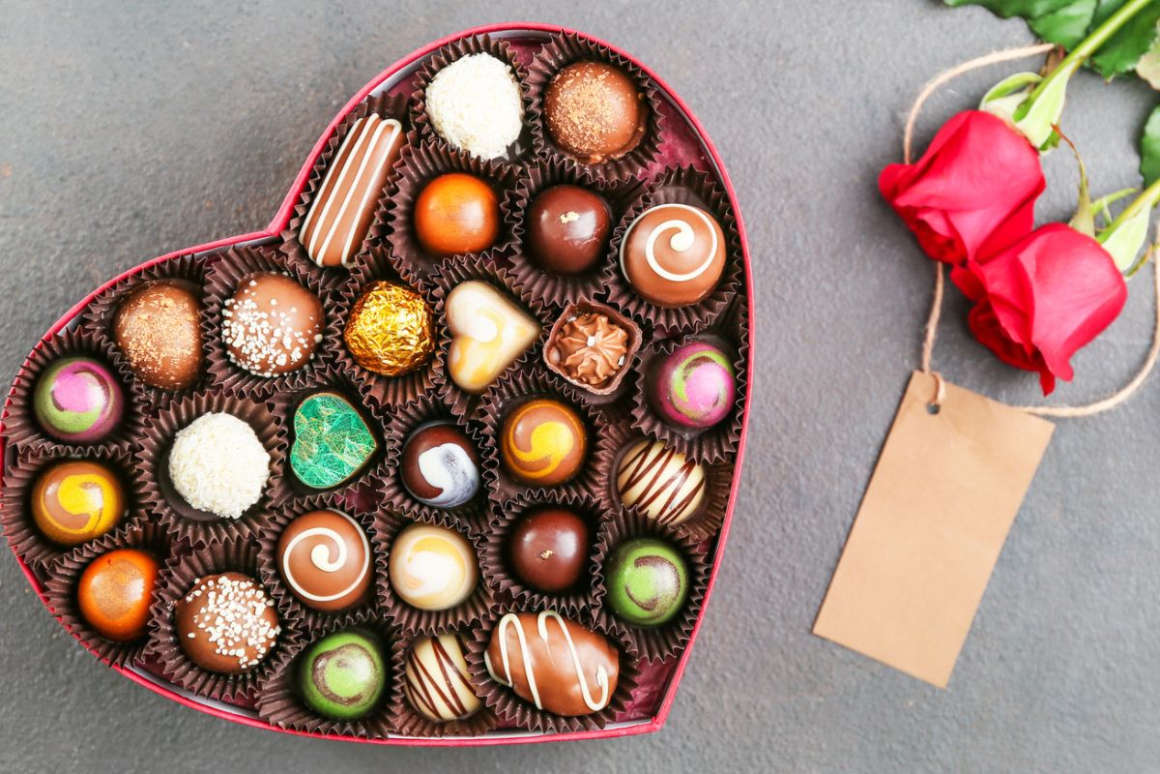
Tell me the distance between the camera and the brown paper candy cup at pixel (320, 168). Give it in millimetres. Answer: 306
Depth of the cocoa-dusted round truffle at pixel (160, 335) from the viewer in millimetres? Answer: 297
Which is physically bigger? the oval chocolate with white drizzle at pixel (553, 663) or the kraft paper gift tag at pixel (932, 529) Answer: kraft paper gift tag
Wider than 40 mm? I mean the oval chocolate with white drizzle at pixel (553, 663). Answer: nope
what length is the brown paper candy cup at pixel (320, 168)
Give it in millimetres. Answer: 55
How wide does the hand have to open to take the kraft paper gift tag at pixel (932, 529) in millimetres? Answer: 50
